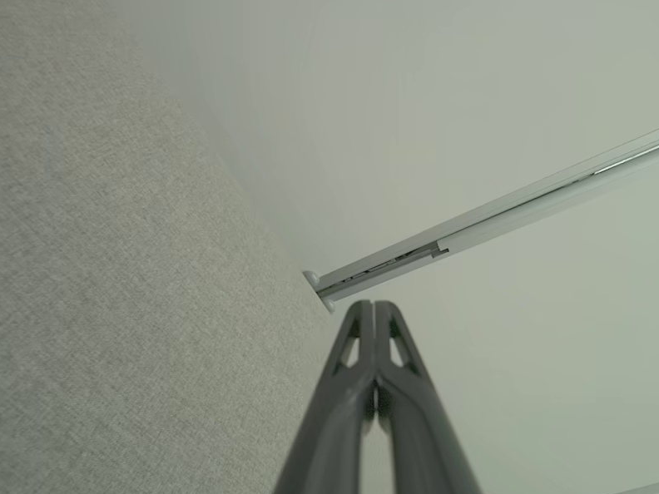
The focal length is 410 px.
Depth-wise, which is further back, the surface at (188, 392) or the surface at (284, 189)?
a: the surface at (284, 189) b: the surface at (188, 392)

a

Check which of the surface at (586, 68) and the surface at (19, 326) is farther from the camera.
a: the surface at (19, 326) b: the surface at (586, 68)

b

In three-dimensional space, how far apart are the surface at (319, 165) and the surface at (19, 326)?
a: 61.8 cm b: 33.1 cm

a

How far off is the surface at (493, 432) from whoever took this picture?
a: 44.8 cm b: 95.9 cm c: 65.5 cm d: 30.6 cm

b

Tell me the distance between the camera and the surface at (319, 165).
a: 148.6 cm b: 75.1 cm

b

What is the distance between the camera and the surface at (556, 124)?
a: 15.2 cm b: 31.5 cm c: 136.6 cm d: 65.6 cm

d

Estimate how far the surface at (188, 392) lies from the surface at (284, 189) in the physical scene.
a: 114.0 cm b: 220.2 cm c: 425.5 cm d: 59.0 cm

d

